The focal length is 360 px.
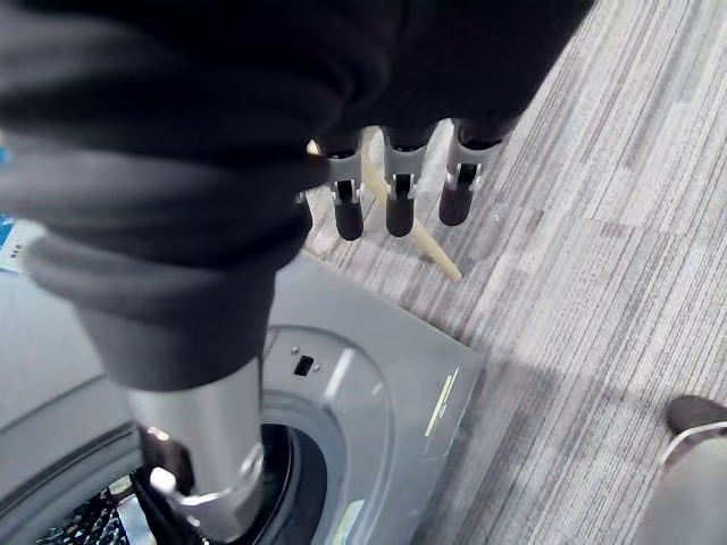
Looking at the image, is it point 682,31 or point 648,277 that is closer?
point 648,277

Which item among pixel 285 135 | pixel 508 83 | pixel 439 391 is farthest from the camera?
pixel 439 391

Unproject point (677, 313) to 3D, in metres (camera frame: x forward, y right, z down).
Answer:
(0.500, 0.462, 0.034)

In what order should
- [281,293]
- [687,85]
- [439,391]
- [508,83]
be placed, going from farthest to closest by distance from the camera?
[687,85]
[439,391]
[281,293]
[508,83]

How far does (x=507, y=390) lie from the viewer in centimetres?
58.0

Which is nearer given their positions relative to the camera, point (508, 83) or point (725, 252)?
point (508, 83)

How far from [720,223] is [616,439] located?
34.3 centimetres

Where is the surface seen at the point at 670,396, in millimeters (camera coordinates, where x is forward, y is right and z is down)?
(476, 432, 143)

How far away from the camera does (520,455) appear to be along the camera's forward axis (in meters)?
0.541

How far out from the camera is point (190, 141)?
0.046m

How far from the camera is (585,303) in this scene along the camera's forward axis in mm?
562

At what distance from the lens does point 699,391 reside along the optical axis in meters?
0.462

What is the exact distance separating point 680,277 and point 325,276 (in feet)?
1.764

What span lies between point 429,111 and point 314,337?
23.2cm

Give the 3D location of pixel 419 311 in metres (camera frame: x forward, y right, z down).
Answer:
(0.717, 0.147, 0.044)

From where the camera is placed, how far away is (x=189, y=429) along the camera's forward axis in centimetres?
6.8

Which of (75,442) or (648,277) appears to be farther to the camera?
(648,277)

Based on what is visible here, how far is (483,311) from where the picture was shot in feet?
2.114

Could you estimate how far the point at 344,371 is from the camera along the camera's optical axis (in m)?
0.332

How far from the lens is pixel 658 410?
1.569 ft

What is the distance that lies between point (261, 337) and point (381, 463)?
15.61 inches

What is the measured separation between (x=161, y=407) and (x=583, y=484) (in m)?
0.612

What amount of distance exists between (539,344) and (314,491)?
16.52 inches
